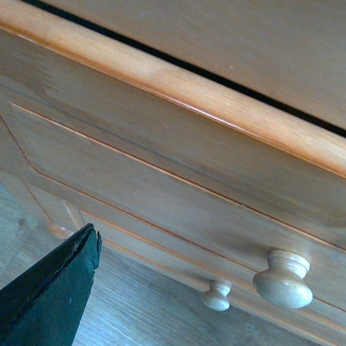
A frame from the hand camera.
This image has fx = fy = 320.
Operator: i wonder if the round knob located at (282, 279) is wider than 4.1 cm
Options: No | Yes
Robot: No
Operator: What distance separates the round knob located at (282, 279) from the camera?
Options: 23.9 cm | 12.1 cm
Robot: 12.1 cm
